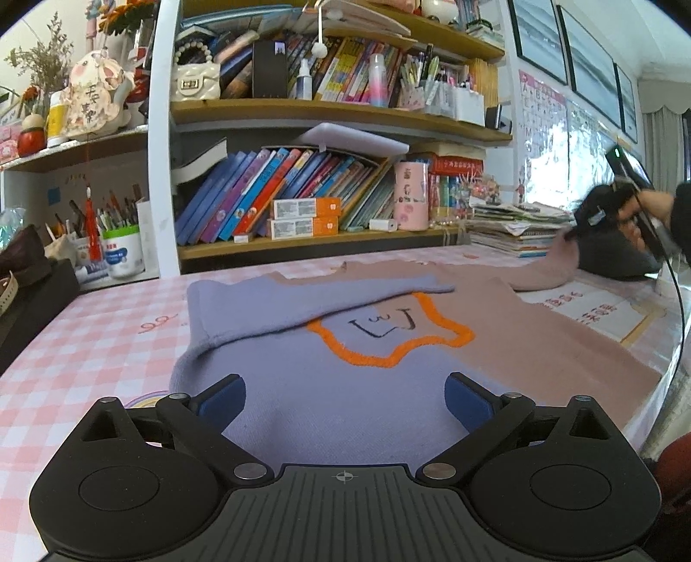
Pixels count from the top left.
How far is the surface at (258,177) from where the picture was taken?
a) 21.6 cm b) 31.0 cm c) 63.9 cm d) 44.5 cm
c) 63.9 cm
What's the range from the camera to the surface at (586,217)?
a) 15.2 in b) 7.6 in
a) 15.2 in
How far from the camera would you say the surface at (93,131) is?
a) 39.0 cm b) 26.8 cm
a) 39.0 cm
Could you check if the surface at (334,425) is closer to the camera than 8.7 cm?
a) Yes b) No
b) No
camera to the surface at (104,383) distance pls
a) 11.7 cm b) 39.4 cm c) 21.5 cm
c) 21.5 cm
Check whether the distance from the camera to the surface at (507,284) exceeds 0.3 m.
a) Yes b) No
a) Yes
